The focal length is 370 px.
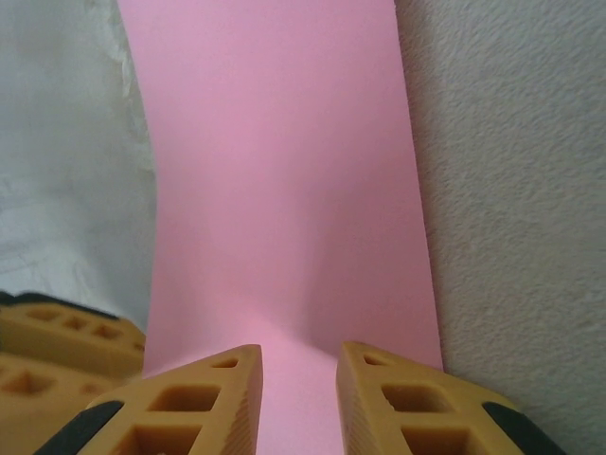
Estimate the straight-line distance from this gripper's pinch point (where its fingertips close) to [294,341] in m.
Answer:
0.011

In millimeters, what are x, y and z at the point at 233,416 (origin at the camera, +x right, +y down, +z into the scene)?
(-11, 31, 61)

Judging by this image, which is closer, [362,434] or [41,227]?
[362,434]

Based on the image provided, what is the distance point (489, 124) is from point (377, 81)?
0.075 feet

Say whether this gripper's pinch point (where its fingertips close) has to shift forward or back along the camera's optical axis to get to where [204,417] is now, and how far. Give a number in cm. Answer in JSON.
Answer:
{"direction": "back", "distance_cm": 3.4}

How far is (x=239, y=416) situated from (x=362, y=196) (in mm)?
49

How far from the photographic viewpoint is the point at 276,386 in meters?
0.114

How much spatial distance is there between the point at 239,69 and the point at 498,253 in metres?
0.074

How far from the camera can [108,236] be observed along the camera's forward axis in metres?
0.177

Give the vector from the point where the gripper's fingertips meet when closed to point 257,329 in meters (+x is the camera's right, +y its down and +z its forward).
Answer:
(-0.014, -0.002, 0.019)

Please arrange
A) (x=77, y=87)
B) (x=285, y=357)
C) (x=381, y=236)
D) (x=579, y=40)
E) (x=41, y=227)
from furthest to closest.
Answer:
1. (x=41, y=227)
2. (x=77, y=87)
3. (x=285, y=357)
4. (x=381, y=236)
5. (x=579, y=40)

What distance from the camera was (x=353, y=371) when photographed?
0.249 feet

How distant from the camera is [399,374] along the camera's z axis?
0.242 ft

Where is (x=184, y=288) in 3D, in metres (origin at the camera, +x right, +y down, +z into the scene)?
(-0.042, 0.023, 0.135)

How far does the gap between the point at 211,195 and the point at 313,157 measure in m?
0.041

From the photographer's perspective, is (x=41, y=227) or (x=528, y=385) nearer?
(x=528, y=385)

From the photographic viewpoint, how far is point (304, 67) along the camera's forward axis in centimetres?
8.3

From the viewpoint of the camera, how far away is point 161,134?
4.87 inches

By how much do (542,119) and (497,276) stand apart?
0.027 metres

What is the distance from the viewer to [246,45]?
92 millimetres

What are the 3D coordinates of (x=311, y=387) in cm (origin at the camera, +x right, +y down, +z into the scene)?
(0.3, 4.6, 10.5)

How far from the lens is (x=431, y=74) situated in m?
0.065

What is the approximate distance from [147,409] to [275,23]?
8.3 cm

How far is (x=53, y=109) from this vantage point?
0.186 meters

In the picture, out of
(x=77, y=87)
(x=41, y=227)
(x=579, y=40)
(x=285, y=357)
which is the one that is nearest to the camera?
(x=579, y=40)

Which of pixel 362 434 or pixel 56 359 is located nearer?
pixel 362 434

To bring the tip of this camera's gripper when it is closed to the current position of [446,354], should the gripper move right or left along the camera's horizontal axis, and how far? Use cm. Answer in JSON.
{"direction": "right", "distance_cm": 2.9}
